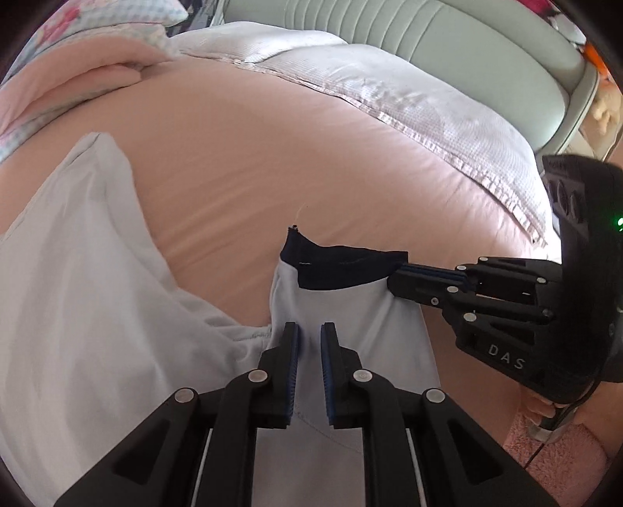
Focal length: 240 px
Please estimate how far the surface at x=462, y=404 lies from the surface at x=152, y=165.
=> About 29.1 cm.
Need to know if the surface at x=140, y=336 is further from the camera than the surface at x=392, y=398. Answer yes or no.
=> Yes.
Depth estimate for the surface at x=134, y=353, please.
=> About 8.1 cm.
